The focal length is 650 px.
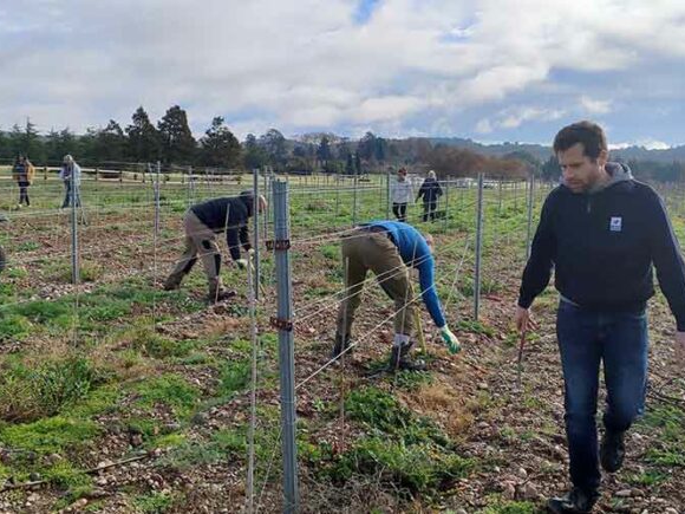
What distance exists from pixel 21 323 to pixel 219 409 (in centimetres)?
295

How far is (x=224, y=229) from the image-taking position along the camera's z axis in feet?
24.6

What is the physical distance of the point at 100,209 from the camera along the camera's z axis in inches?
561

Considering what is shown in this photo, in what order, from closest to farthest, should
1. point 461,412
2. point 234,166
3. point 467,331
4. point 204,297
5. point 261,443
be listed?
1. point 261,443
2. point 461,412
3. point 467,331
4. point 204,297
5. point 234,166

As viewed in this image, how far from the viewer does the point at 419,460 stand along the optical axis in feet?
11.7

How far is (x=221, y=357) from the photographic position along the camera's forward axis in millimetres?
5411

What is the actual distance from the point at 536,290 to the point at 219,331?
364 cm

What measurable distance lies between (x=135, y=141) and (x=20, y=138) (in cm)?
824

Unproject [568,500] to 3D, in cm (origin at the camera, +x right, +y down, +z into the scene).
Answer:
(108, 116, 312)

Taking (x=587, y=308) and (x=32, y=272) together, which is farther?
(x=32, y=272)

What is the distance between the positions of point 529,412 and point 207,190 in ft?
66.8

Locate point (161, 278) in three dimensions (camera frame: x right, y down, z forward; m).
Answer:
(-2.46, 0.29, 8.74)

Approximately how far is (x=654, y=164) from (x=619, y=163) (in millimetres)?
85634

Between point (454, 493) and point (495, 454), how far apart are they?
1.77 feet

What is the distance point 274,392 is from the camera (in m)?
4.50

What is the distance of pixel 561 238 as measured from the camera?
3.13m

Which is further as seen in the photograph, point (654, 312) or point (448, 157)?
point (448, 157)

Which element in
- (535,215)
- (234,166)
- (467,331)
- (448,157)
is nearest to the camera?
(467,331)

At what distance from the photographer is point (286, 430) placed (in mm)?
2833

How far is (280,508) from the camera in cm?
310

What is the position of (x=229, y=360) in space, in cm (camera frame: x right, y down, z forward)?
(-93, 86, 531)

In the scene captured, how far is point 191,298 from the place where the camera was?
777cm

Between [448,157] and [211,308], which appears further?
[448,157]
